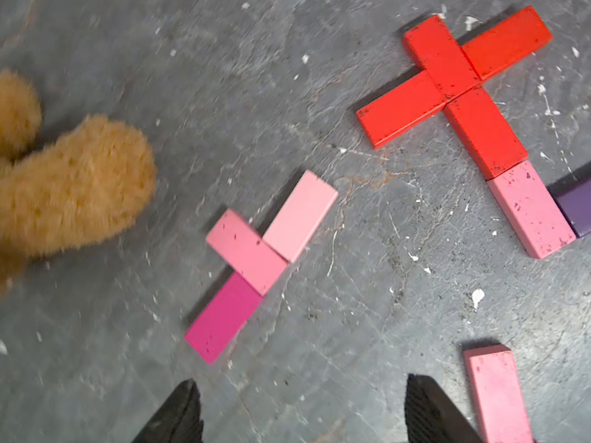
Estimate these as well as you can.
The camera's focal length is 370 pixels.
Operator: Do you know how far the fingertips are from the pale pink block seen at (294, 225)?
A) 9.6 cm
B) 18.5 cm
Robot: B
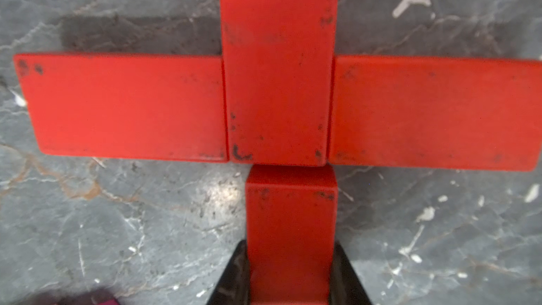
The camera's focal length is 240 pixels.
Operator: Do you know how far the fingertips are from the longer red block seen at (125, 106)?
A) 7.8 cm
B) 16.1 cm
C) 11.2 cm
Robot: A
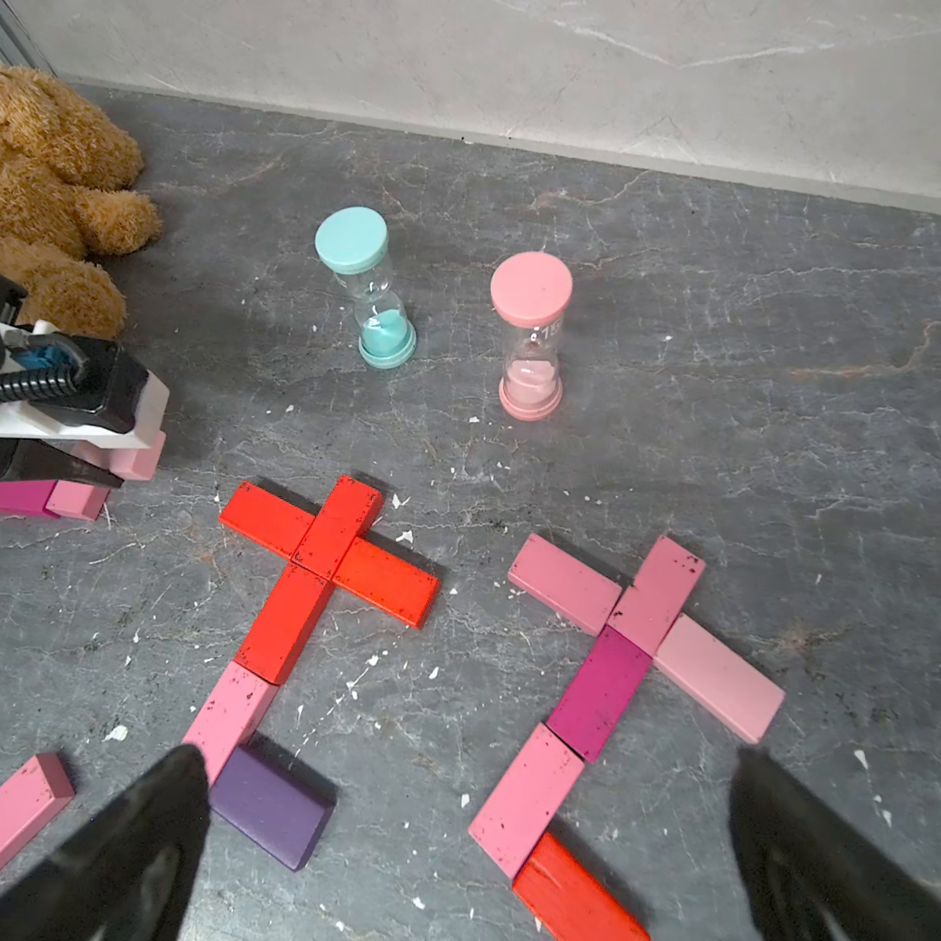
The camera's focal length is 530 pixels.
Operator: Do you know how far the fingertips are from the red block seen at (302, 593)?
A) 24.3 cm
B) 13.2 cm
C) 7.1 cm
Robot: A
